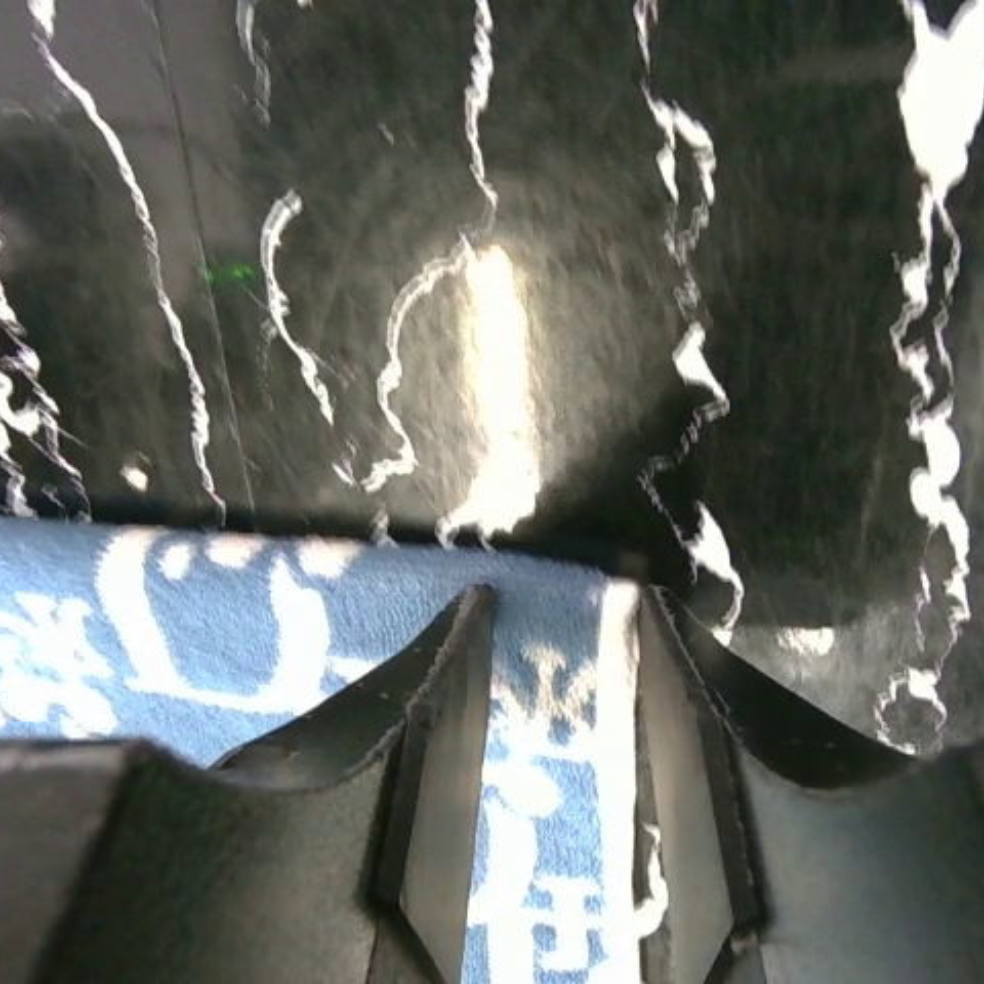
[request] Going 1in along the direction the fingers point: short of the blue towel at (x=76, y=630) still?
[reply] No
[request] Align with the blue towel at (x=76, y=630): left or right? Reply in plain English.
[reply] In this image, the blue towel at (x=76, y=630) sits on the gripper's left.
